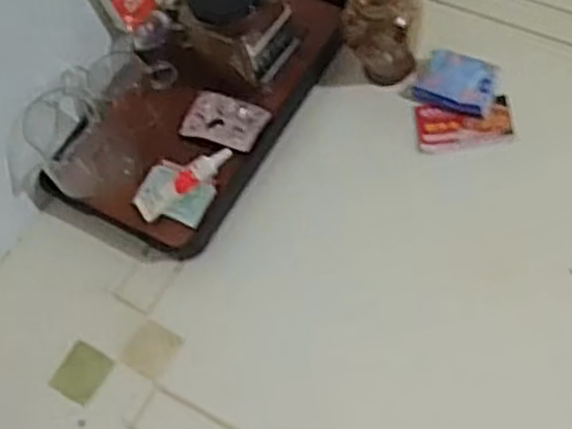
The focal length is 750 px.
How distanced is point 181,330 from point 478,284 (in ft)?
0.868

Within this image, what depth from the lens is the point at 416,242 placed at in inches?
26.32

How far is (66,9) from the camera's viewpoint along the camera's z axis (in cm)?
83.8

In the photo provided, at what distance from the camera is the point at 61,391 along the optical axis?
666 millimetres

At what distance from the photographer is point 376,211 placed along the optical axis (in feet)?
2.246

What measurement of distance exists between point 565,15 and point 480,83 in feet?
0.549

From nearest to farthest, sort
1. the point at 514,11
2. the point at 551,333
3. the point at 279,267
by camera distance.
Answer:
the point at 551,333 → the point at 279,267 → the point at 514,11

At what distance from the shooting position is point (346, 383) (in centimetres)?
63.7

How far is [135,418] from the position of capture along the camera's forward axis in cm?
63.6

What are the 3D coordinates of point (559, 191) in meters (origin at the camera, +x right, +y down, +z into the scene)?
(0.251, -0.021, 0.665)

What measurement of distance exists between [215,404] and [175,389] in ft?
0.121

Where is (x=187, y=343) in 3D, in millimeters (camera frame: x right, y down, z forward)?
(-85, 112, 664)

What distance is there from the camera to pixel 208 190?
691mm

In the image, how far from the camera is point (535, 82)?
2.664ft

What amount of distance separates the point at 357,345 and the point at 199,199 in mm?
193

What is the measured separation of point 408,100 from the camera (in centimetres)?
72.9

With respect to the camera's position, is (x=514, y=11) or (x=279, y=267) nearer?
(x=279, y=267)

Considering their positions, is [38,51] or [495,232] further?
[38,51]

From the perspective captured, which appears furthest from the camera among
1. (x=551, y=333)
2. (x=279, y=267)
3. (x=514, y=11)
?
(x=514, y=11)

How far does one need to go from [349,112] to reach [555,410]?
336mm

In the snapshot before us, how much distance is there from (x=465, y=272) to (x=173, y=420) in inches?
10.93

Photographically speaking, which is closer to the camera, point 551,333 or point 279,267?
point 551,333

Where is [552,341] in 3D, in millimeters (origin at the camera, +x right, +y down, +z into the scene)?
(226, 108, 612)
